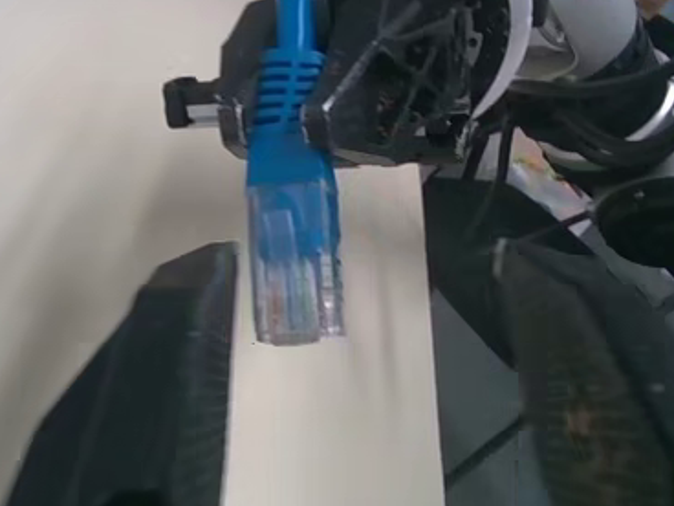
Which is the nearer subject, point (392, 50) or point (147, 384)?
point (147, 384)

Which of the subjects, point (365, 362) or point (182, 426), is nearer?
point (182, 426)

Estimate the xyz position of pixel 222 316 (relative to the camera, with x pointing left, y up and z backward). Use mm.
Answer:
(14, -8, -89)

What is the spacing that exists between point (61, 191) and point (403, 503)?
17.7 cm

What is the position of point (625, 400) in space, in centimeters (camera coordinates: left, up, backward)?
(-2.7, -1.4, -7.0)

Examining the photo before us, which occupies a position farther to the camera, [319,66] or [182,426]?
[319,66]

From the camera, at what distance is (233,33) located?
15.8 cm

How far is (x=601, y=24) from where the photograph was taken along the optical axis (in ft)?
0.852

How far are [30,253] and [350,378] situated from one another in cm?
13.1

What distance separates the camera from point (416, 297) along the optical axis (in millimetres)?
362

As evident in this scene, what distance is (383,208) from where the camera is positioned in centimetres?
41.0

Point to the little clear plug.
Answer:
[292, 263]

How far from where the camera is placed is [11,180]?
27.7 centimetres

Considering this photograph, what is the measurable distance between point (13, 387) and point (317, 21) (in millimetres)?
145

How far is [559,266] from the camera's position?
9.1cm

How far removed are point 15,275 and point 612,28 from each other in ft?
0.758

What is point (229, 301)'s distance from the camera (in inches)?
3.78

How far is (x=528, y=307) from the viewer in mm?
96
